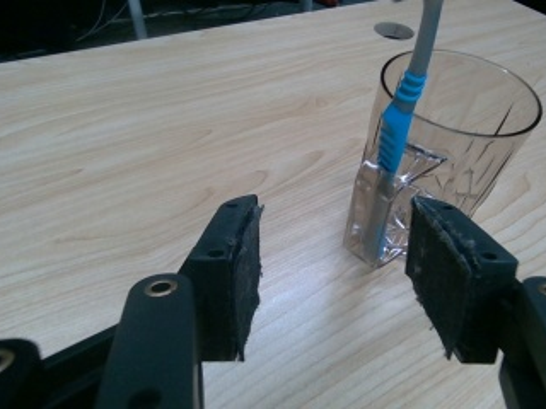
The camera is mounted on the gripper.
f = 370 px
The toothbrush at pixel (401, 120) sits 0.135 meters from the camera.
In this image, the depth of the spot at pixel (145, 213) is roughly 0.247 meters.
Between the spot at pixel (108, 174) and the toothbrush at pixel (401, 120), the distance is 0.212 meters.
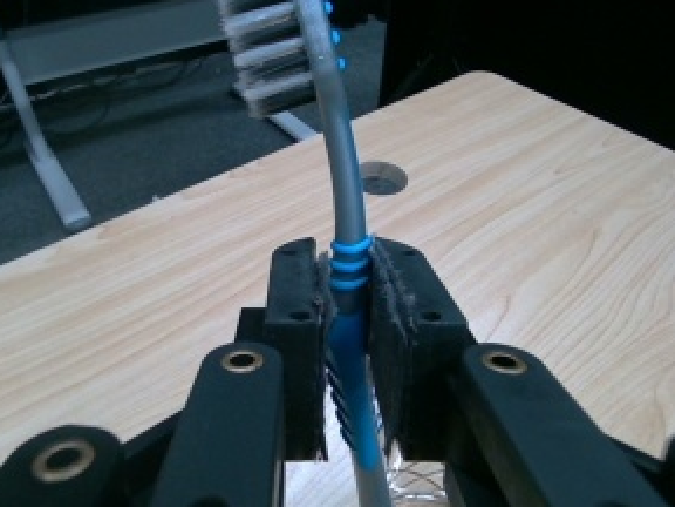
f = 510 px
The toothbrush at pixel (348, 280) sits 0.098 meters from the camera.
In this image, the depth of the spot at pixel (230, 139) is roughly 1.642 meters.
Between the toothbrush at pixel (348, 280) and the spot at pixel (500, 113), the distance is 0.488 meters.
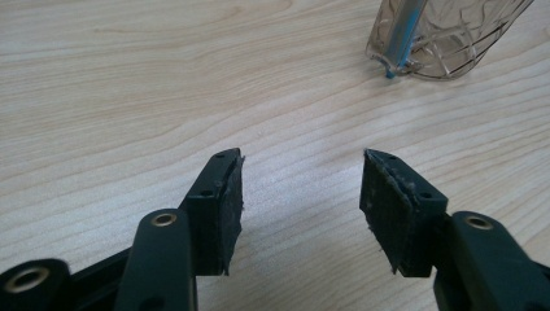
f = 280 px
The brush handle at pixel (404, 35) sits 0.144 meters from the camera.
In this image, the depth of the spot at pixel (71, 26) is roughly 0.182 meters.
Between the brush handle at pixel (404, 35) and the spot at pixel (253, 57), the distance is 0.087 meters.
